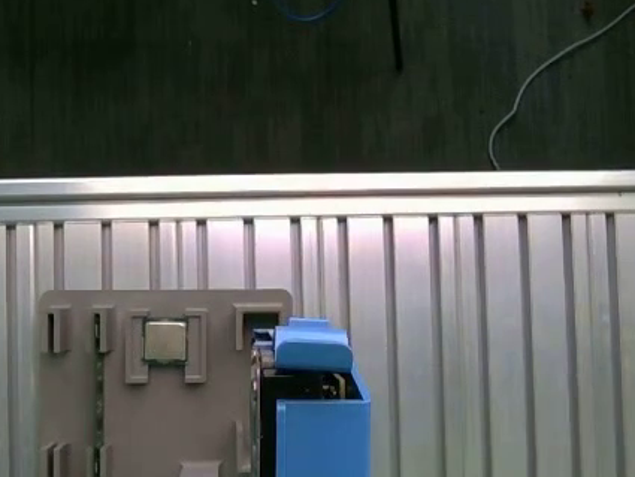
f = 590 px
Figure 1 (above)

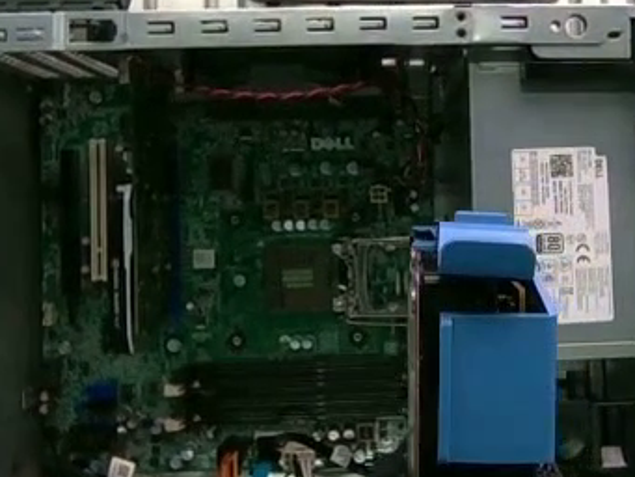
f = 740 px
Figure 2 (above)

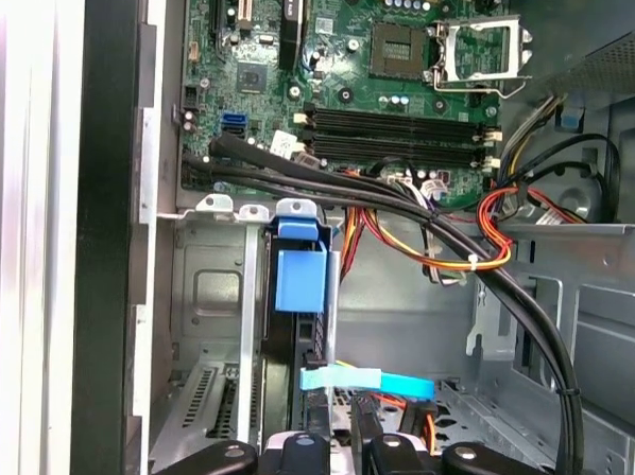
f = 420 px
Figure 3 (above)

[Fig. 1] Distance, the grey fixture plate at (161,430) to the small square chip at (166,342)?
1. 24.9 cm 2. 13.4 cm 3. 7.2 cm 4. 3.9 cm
3
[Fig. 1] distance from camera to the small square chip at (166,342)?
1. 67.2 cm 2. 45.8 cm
2
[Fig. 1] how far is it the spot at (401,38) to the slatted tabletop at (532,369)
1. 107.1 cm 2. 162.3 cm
1
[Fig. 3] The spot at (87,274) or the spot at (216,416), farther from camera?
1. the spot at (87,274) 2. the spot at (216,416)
2
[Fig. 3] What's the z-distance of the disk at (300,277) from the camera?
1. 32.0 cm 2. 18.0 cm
2
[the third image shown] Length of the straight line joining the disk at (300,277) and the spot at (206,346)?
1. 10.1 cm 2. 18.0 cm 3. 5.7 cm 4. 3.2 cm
2
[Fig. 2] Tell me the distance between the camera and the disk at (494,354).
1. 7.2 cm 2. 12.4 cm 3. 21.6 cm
2
